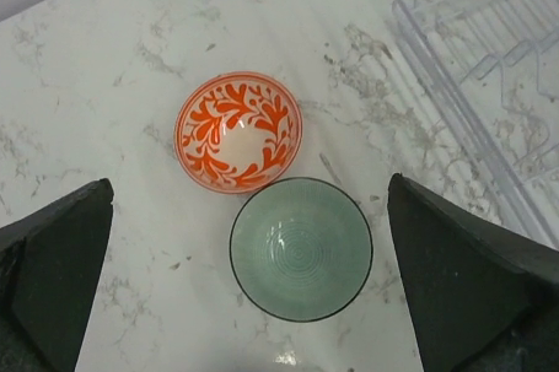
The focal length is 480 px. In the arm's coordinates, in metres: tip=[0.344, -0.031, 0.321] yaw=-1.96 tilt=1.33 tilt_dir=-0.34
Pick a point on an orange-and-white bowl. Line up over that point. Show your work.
Orange-and-white bowl: at (240, 133)
Spot straight below the gripper: (319, 291)
Error right in the picture: about -0.069 m
Error up in the picture: about 0.151 m
Picture right, in the arm's axes = (cos(yaw), sin(yaw)) = (cos(-1.96), sin(-1.96)) = (-0.379, -0.925)
Picture up, in the arm's axes = (-sin(yaw), cos(yaw)) = (0.925, -0.379)
Move = error right * picture right + error up * picture up = -0.069 * (-0.379, -0.925) + 0.151 * (0.925, -0.379) = (0.166, 0.007) m
Goal = tip + move = (0.344, -0.031) + (0.166, 0.007) = (0.510, -0.024) m
Length of the move = sqrt(0.166^2 + 0.007^2) = 0.166 m
Lined up already (within 0.02 m)? 0.166 >= 0.02, so no
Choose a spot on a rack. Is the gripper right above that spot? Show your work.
Rack: at (444, 96)
Spot straight below the gripper: (319, 291)
Error right in the picture: about 0.129 m
Error up in the picture: about 0.178 m
Picture right, in the arm's axes = (cos(yaw), sin(yaw)) = (cos(-1.96), sin(-1.96)) = (-0.379, -0.925)
Picture up, in the arm's axes = (-sin(yaw), cos(yaw)) = (0.925, -0.379)
Move = error right * picture right + error up * picture up = 0.129 * (-0.379, -0.925) + 0.178 * (0.925, -0.379) = (0.116, -0.187) m
Goal = tip + move = (0.344, -0.031) + (0.116, -0.187) = (0.460, -0.218) m
Length of the move = sqrt(0.116^2 + (-0.187)^2) = 0.220 m
Lined up (within 0.02 m)? 0.220 >= 0.02, so no
